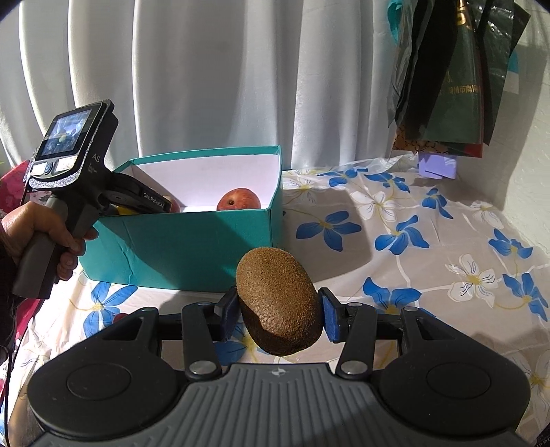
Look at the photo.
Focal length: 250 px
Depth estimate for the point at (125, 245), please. Depth: 0.26 metres.
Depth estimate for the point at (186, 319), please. Depth: 0.08 metres.
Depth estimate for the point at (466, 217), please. Depth: 0.40 metres.
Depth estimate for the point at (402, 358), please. Depth: 0.06 metres.
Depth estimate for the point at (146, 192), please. Depth: 0.23 metres.
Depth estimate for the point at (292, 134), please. Depth: 0.55 metres.
